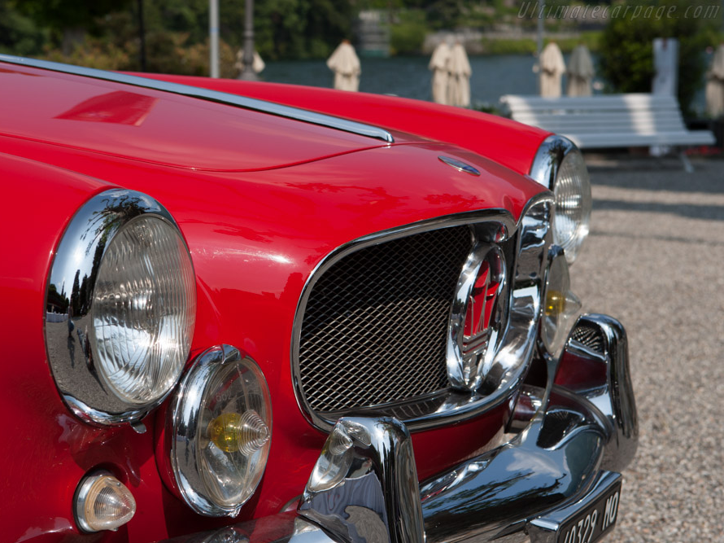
the chrome grille surround distance to camera (m): 1.57
camera range to the spot at pixel (467,252) (m): 1.48
deeper object, the spot at pixel (508,137) vs the chrome headlight bezel at pixel (80,314): spot at pixel (508,137)
depth reading for the yellow fog lamp at pixel (219,431) (m): 1.17
